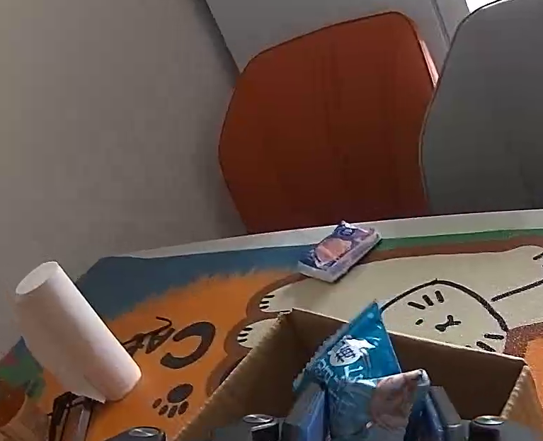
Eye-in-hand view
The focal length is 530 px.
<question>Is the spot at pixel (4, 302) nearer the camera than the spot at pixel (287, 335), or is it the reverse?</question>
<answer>spot at pixel (287, 335)</answer>
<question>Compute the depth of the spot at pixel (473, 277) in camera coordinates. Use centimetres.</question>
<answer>41.4</answer>
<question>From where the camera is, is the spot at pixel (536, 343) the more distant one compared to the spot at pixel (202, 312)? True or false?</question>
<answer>False.</answer>
